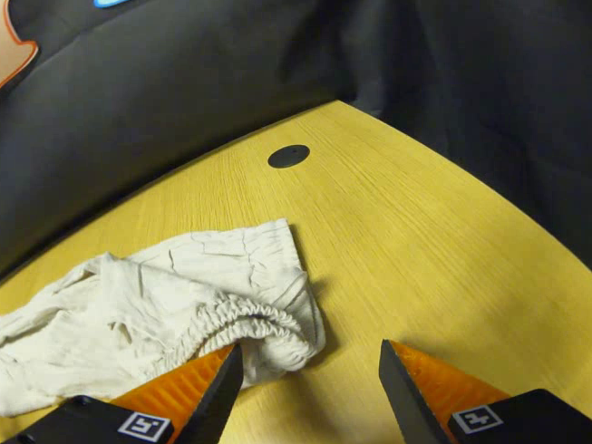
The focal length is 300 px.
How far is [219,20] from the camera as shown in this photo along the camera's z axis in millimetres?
299

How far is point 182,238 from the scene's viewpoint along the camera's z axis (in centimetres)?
26.0

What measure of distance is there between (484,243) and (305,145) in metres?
0.246

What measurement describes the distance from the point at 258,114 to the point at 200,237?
0.265m

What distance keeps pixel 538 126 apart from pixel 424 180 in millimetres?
344

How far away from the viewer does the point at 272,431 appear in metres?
0.123

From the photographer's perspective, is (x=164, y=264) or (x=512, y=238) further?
(x=164, y=264)

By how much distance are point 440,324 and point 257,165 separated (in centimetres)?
27.7

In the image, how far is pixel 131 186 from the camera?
1.346ft

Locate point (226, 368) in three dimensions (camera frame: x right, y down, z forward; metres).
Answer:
(-0.032, 0.073, 0.111)

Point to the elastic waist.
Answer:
[242, 322]

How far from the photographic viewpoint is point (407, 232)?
0.673ft

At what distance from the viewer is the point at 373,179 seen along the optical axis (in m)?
0.263

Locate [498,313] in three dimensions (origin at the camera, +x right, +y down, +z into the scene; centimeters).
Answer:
(12.2, 6.2, 13.6)

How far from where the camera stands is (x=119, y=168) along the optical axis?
0.386 meters

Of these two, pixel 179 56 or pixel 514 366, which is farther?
pixel 179 56

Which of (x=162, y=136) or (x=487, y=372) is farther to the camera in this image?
(x=162, y=136)

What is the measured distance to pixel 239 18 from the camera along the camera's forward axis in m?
0.307
